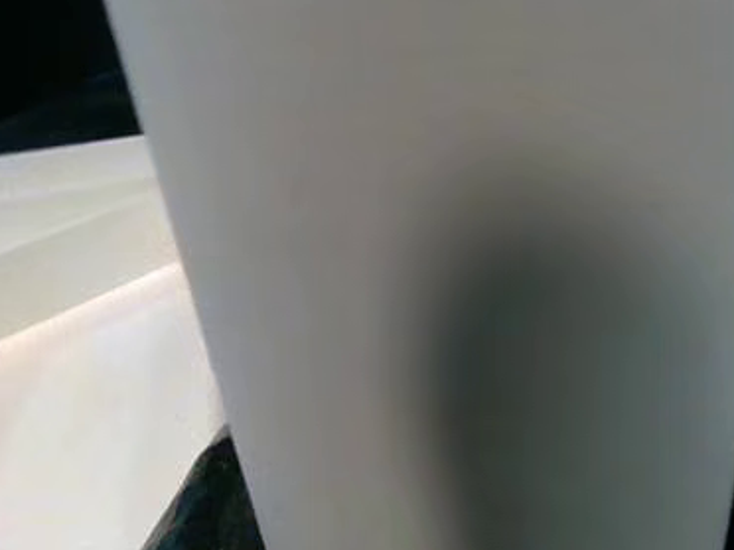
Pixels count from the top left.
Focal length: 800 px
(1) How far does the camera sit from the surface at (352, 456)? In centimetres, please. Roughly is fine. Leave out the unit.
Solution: 5
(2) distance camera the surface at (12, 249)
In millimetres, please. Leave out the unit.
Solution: 268
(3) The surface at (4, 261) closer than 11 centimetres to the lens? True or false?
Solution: False.
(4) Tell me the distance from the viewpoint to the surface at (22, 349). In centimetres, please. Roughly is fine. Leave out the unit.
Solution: 25
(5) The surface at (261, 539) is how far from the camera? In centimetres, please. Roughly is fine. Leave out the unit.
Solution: 6
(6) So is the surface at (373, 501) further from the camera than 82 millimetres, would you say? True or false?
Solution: False.
